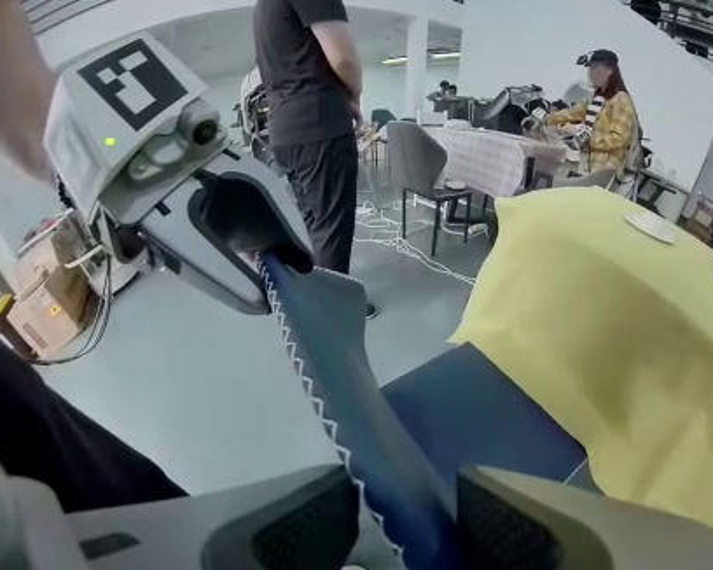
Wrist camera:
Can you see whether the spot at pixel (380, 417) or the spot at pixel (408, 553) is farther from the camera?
The spot at pixel (380, 417), by depth.
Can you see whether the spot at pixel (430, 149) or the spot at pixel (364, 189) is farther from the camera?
The spot at pixel (364, 189), by depth.
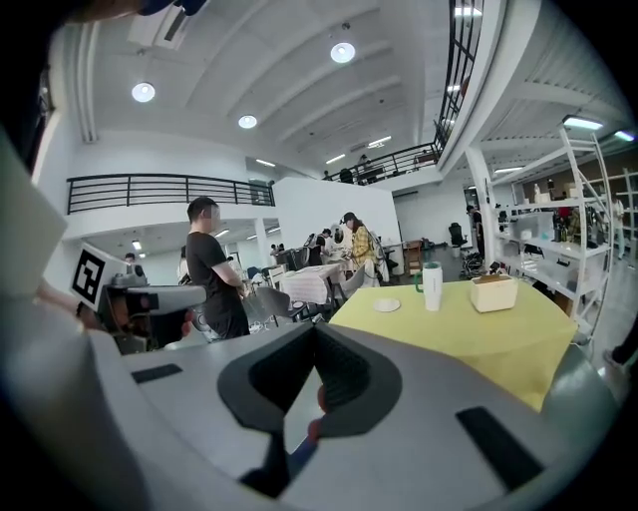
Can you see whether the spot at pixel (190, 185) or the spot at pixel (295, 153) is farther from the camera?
The spot at pixel (295, 153), by depth.
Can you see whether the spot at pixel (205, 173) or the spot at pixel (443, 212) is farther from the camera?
The spot at pixel (443, 212), by depth.
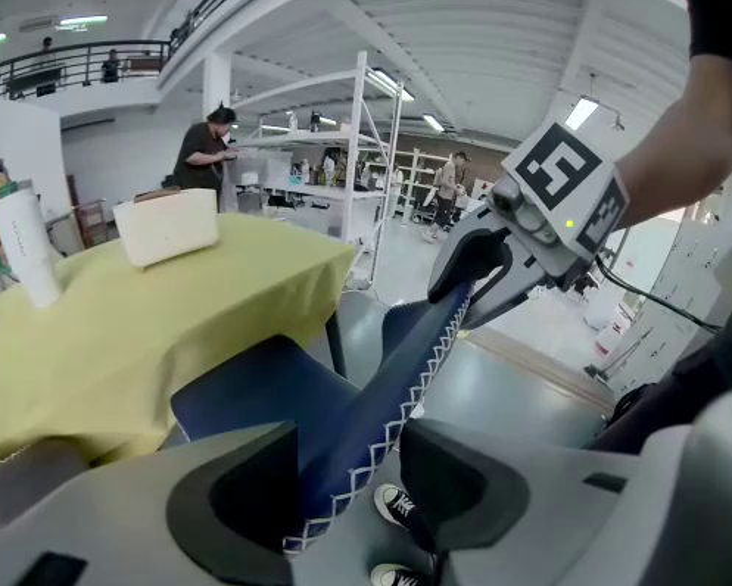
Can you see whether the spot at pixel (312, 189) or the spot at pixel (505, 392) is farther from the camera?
The spot at pixel (312, 189), by depth.
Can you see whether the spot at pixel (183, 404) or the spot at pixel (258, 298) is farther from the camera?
The spot at pixel (258, 298), by depth.
